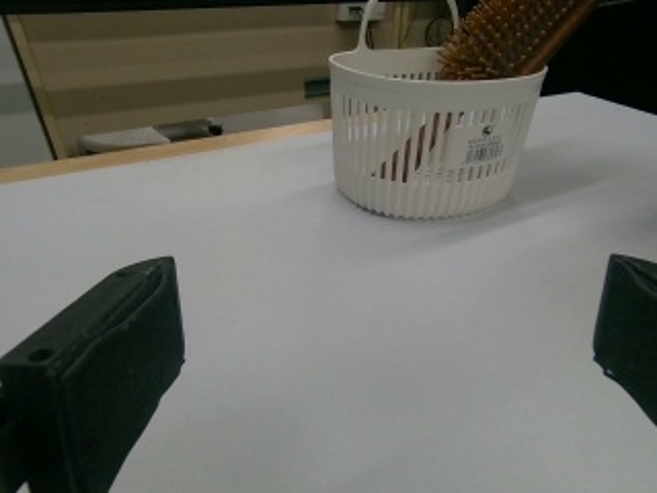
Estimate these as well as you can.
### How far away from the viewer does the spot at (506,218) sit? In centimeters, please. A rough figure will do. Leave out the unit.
33

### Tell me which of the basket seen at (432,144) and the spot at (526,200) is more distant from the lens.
spot at (526,200)

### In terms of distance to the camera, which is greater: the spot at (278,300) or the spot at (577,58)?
spot at (577,58)

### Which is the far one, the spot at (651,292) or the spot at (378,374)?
spot at (378,374)

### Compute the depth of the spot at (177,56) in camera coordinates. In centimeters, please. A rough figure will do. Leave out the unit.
132

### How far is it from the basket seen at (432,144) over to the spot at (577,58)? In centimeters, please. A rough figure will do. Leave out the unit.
96

